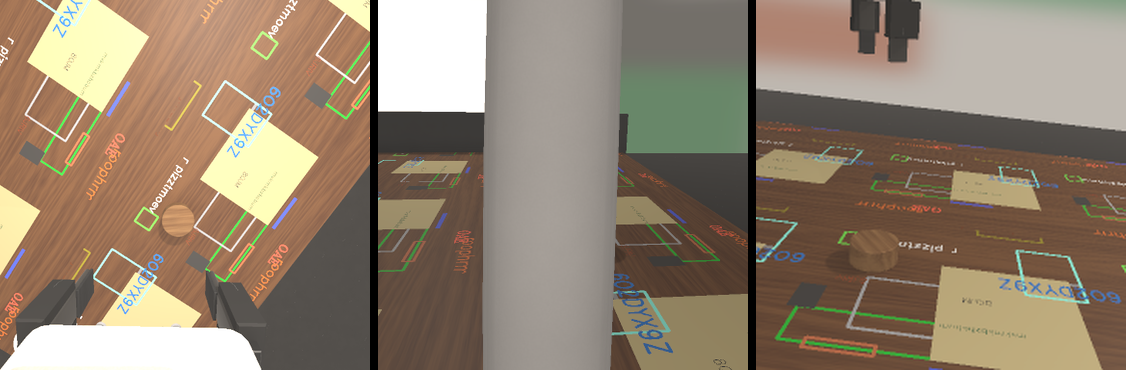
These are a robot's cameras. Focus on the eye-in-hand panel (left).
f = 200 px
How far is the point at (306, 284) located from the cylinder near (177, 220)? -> 111.5 cm
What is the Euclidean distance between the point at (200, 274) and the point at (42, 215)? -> 33.2 cm
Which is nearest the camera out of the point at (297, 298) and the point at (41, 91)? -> the point at (41, 91)
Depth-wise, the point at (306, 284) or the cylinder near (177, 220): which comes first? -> the cylinder near (177, 220)
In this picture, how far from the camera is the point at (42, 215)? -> 36.9 cm
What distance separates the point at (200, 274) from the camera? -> 41.4 cm
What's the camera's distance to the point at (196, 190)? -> 39.7 cm
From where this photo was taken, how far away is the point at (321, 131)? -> 41.2 cm
